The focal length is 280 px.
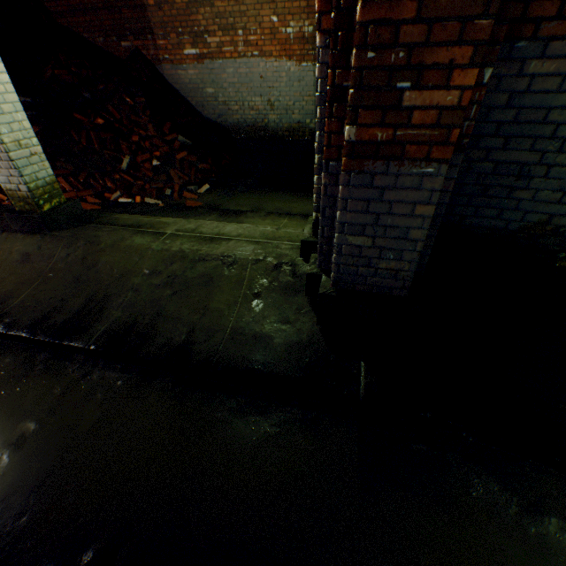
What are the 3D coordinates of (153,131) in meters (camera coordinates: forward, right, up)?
(6.45, -2.95, 3.46)

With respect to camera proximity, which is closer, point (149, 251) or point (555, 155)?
point (555, 155)

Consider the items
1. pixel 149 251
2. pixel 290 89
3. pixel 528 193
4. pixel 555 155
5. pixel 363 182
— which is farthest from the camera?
pixel 290 89

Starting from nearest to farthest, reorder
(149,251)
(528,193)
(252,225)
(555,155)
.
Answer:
1. (555,155)
2. (528,193)
3. (149,251)
4. (252,225)

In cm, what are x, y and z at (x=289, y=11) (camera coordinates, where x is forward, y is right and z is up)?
(568, 13, 544)

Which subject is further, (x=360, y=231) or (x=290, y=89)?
(x=290, y=89)

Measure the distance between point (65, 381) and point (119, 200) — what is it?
177 inches

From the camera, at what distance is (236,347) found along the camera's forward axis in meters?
2.59

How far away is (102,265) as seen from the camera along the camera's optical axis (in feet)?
11.2

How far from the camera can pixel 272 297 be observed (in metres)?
2.94

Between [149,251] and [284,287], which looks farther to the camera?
[149,251]

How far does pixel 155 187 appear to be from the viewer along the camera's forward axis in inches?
249

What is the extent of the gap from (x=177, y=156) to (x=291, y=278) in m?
5.19

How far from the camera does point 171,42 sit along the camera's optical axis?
21.2ft

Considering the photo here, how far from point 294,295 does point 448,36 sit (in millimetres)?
2156

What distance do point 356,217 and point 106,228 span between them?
3436 millimetres

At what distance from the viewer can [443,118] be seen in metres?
1.64

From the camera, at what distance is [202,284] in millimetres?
3113

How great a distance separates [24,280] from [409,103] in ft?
14.3

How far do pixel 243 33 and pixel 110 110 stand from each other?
334 centimetres

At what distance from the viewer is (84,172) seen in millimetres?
5793

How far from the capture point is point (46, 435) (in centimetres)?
213

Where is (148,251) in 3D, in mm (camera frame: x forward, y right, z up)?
(3393, -1617, 376)
